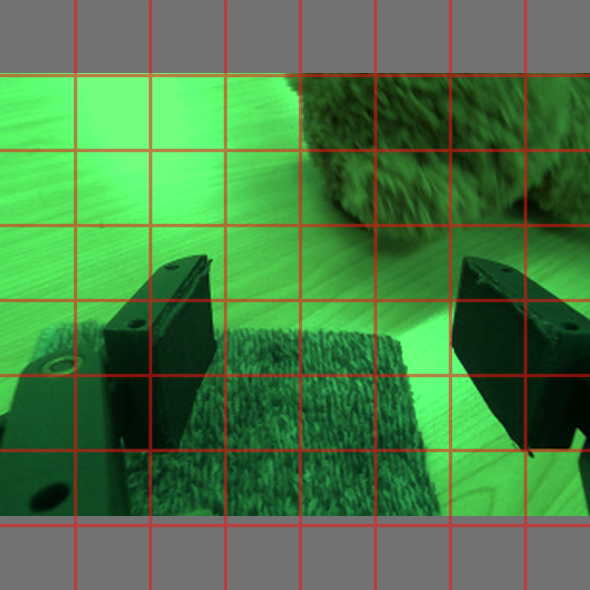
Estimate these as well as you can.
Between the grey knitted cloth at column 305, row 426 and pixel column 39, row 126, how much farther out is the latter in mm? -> Around 146 mm.
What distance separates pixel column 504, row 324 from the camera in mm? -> Around 86 mm.
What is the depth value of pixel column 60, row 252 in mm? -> Around 216 mm.
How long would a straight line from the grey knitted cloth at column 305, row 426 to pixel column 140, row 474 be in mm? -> Around 55 mm.
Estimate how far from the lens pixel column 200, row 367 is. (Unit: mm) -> Around 99 mm.
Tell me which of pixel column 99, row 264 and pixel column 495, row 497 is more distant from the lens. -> Pixel column 99, row 264.
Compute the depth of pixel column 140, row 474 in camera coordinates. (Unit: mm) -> Around 133 mm.
